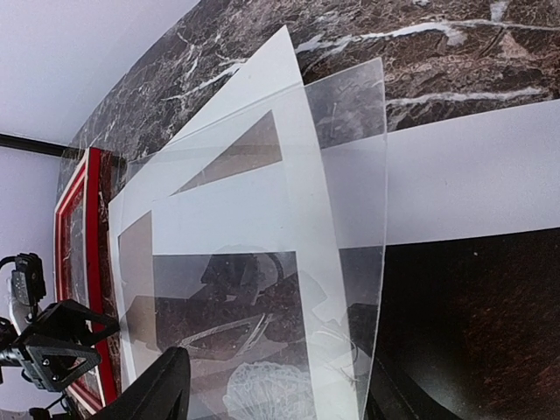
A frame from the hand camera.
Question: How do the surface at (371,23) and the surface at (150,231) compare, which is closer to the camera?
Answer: The surface at (371,23).

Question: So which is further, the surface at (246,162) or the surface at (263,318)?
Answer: The surface at (246,162).

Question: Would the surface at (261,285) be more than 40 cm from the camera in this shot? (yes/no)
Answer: No.

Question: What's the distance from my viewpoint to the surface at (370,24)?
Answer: 13.9 cm.

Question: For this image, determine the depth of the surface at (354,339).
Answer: 12.6 cm.

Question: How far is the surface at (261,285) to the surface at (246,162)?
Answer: 7.7 cm.

